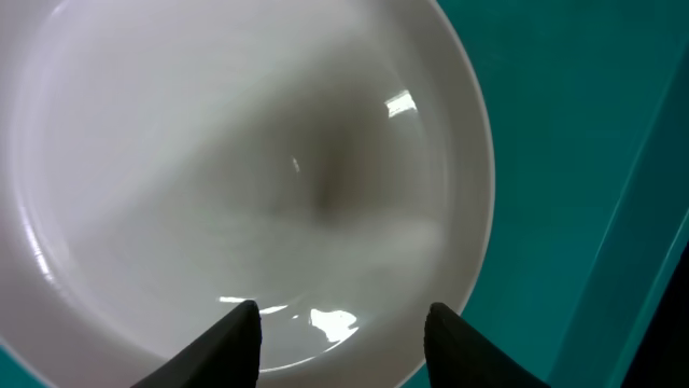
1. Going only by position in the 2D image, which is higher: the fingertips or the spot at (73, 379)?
the fingertips
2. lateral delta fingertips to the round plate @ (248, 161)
left: 1.4 in
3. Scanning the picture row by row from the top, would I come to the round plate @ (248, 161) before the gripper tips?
yes
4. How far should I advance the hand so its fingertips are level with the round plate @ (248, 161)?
2.0 in
